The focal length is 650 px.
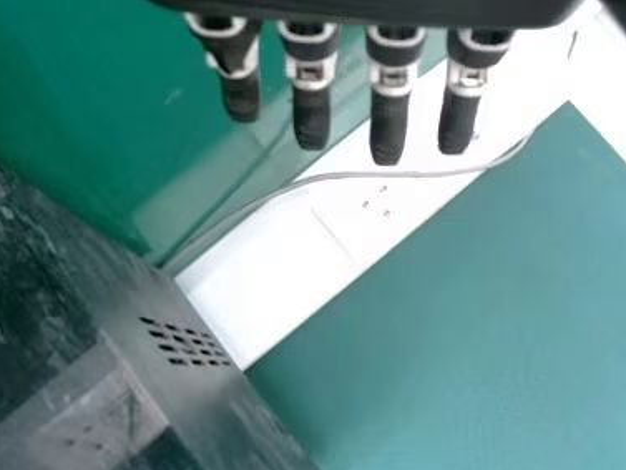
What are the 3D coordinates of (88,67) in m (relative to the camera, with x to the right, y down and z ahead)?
(-0.100, -0.073, 0.272)

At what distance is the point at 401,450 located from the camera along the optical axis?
0.622 meters

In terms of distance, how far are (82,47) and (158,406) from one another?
0.150 meters

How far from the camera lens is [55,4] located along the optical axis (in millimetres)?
224

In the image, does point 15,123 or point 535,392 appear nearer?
point 15,123

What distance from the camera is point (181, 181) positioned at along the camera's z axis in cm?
45.0

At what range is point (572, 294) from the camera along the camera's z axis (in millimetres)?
632

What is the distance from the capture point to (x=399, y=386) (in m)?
0.632

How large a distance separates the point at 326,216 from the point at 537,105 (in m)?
0.256

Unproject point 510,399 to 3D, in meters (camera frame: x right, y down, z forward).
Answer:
(0.195, 0.168, 0.622)

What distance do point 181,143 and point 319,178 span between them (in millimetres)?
263

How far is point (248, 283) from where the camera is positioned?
64.2 centimetres

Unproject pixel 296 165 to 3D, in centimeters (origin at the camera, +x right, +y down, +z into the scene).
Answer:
(-1.6, -6.6, 61.3)

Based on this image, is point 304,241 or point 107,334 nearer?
point 107,334

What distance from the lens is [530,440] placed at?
61.4 cm

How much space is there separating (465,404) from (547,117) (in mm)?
314

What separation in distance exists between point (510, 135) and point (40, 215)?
1.701 ft

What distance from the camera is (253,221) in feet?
2.114

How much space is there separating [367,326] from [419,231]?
4.27 inches

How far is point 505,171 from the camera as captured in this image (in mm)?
654

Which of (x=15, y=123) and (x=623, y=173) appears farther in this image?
(x=623, y=173)
